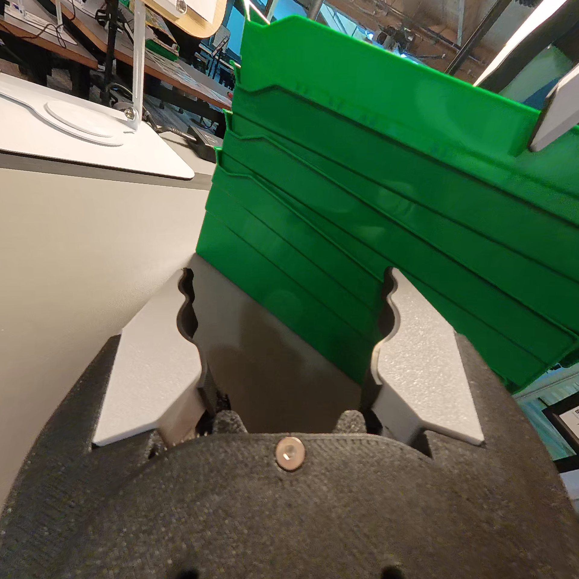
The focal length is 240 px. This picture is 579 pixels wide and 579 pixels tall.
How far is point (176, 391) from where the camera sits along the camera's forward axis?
0.07 metres

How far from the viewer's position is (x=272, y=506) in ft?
0.14

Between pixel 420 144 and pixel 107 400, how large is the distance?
188mm

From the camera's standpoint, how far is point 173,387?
6.8cm

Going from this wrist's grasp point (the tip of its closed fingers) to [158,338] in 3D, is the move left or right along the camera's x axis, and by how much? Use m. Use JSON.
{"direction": "left", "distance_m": 0.045}

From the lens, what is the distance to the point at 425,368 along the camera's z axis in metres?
0.07

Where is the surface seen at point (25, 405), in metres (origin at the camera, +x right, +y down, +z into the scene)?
(-0.120, 0.053, 0.111)

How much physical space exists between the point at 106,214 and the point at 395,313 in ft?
0.82

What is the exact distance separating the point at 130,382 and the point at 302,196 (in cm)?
15.8

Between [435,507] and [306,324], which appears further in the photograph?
[306,324]

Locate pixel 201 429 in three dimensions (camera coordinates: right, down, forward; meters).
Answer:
(-0.050, 0.080, 0.139)

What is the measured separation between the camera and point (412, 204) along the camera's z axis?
157 mm

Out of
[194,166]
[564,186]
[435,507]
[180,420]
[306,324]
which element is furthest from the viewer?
[194,166]

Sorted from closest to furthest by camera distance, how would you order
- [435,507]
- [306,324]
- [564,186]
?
[435,507], [564,186], [306,324]

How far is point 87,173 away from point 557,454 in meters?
2.70

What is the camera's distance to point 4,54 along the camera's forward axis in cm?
93.2

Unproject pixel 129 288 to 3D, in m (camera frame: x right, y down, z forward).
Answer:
(-0.118, -0.001, 0.179)

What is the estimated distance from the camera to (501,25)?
11.656 ft

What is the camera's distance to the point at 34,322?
134mm

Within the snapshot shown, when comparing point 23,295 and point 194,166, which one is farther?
point 194,166

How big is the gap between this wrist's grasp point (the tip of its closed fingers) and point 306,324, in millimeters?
93

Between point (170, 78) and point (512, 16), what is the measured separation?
4.94 metres

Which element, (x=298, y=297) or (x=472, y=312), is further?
(x=298, y=297)

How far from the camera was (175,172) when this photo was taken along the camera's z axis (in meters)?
0.34

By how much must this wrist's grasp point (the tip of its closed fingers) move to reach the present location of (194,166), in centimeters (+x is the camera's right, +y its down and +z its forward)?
(-15.4, -18.5, 24.3)

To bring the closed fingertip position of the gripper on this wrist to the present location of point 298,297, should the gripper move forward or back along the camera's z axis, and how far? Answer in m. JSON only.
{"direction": "forward", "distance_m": 0.067}

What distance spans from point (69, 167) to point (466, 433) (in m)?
0.34
